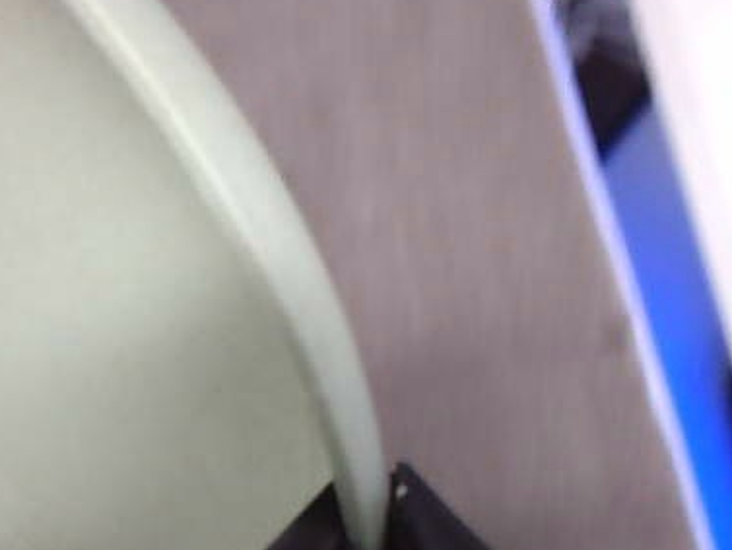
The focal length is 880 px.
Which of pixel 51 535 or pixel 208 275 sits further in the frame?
pixel 51 535

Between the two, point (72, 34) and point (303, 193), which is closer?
point (72, 34)

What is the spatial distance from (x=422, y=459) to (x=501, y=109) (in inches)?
5.86

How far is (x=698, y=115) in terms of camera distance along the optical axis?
0.340 meters

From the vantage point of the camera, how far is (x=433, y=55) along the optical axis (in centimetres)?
39.0

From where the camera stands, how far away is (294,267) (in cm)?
9.0

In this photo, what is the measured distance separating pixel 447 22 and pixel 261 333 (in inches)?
11.43

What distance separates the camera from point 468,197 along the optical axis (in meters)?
0.369

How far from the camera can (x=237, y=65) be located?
1.421 ft

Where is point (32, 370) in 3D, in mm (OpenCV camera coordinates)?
(-64, 18, 170)

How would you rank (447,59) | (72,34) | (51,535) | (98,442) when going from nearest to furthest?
(72,34) → (98,442) → (51,535) → (447,59)

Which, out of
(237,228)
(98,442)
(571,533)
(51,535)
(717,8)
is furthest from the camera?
(717,8)

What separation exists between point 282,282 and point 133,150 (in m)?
0.048

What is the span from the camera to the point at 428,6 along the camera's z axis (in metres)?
0.396

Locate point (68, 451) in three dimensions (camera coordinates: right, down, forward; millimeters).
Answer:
(-59, 35, 176)

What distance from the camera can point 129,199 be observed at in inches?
5.21

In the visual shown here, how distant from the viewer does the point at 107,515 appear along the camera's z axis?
0.179 meters

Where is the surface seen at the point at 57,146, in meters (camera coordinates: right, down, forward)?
(-0.047, -0.019, 0.136)

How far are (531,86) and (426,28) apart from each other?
58 mm

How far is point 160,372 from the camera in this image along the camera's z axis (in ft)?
0.490

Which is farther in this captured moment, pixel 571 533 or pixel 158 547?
pixel 571 533

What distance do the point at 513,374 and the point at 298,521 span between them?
246 millimetres

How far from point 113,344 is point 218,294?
0.031 m
